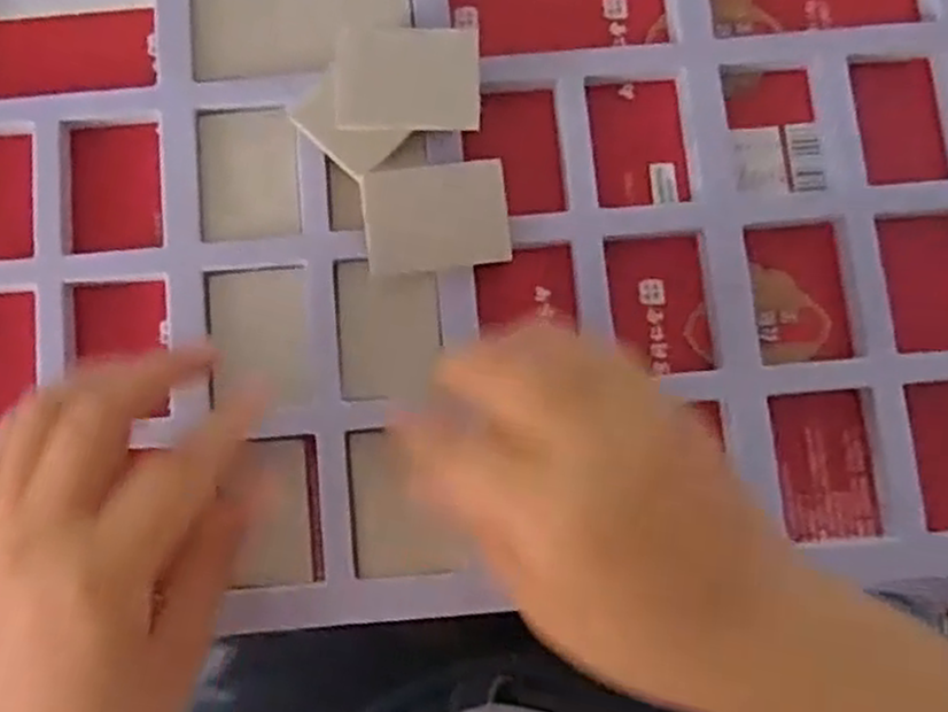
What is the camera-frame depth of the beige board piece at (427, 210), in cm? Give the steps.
Opposite edges: (364, 225), (508, 210)
Real size across the view ≈ 5.4 cm
Size in pixels = √((508 - 364)² + (225 - 210)²) = 145 px
Focal length ≈ 910 px
Distance from the camera = focal length · real size / size in pixels = 910 · 5.4 / 145 = 33.9 cm
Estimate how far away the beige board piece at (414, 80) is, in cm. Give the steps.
Opposite edges: (331, 80), (480, 80)
Real size across the view ≈ 5.6 cm
Size in pixels = 480 - 331 = 149 px
Distance from the camera = focal length · real size / size in pixels = 910 · 5.6 / 149 = 34.2 cm
